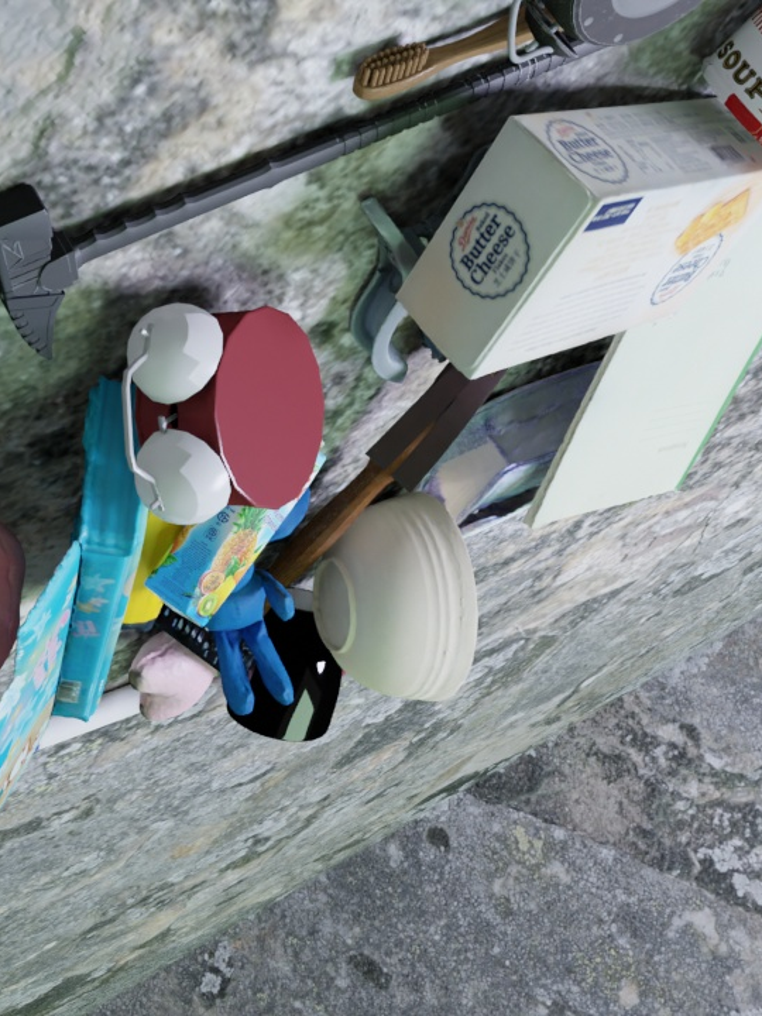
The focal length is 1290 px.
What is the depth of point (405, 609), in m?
0.877
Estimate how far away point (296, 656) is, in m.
0.958
